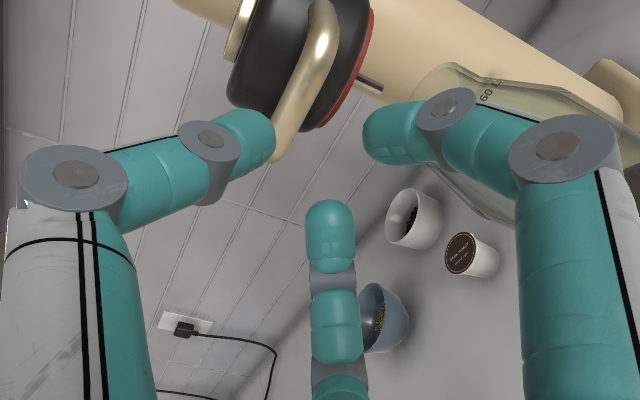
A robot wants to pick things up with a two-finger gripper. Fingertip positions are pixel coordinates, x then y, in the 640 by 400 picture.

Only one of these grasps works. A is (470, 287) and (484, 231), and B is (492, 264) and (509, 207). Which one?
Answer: A

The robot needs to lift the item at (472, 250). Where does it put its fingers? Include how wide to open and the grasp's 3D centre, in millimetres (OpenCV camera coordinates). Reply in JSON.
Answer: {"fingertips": [[470, 289], [490, 231]], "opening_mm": 72, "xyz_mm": [186, 70, 462]}

